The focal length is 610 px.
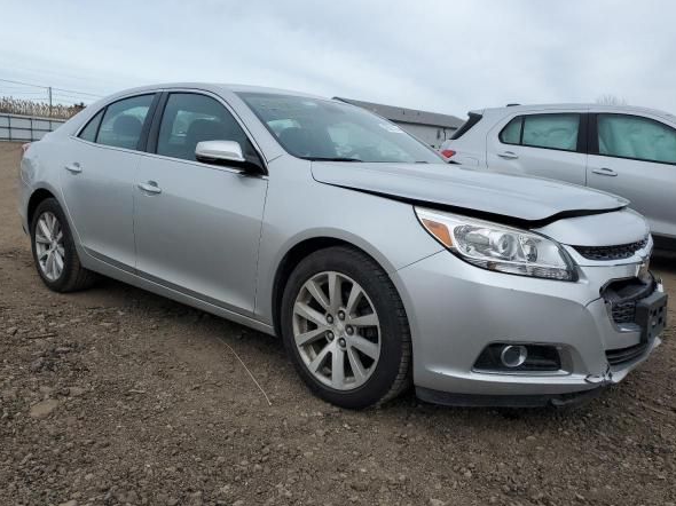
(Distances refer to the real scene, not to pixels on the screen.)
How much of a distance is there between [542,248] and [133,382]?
6.72ft

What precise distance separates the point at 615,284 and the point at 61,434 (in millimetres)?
2390

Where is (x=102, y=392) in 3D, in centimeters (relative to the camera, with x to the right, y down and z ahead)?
(-113, 67, 293)

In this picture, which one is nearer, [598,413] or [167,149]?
[598,413]

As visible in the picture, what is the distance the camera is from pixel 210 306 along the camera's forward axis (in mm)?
3350

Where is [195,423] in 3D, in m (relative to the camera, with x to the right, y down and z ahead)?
(-0.62, 0.74, 2.68)

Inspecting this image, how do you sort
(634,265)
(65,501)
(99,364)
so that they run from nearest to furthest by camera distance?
(65,501) → (634,265) → (99,364)

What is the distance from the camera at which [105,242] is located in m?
3.96

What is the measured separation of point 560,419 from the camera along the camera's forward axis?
111 inches

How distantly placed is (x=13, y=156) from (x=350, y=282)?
1402 cm

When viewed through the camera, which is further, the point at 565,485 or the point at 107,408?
the point at 107,408

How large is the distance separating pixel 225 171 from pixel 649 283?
7.10 feet

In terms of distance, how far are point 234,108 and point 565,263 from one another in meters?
1.99

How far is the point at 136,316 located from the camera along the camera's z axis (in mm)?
4066

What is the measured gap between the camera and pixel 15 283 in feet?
15.4

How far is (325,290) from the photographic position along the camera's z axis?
2.83m

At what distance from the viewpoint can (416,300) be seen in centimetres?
245

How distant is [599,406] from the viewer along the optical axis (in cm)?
294

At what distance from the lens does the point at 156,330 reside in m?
3.83

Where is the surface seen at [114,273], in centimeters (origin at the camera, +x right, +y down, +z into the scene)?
(-145, 13, 398)

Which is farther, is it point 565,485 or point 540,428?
point 540,428

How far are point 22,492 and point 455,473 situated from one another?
5.14 feet

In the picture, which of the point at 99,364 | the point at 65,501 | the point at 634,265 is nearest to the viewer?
the point at 65,501
